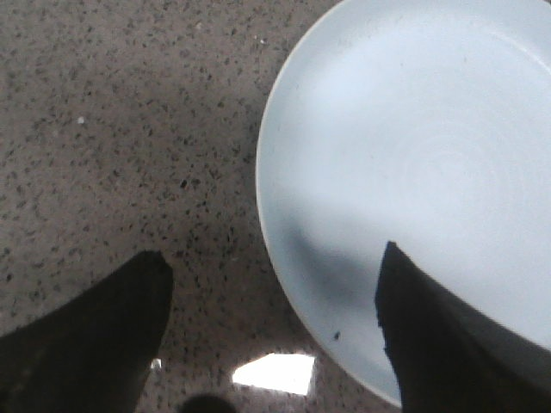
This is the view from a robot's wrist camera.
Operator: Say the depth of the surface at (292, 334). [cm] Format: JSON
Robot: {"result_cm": 18}
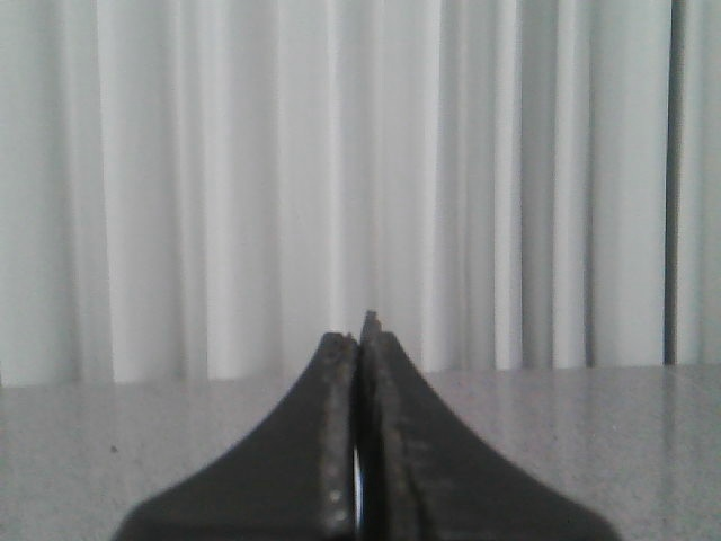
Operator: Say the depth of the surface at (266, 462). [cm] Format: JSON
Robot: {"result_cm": 7}
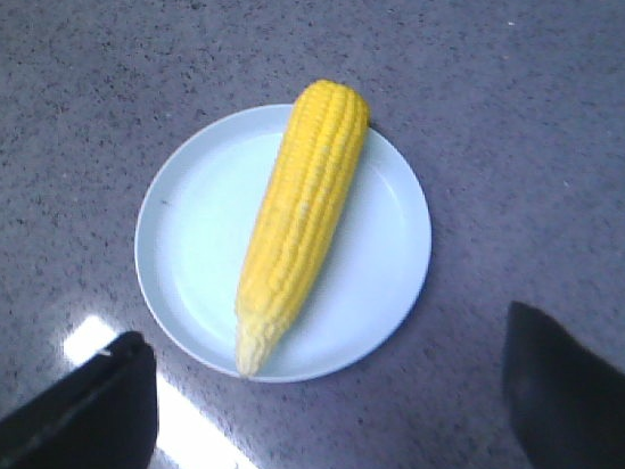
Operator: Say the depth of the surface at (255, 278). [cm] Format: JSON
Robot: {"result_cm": 32}
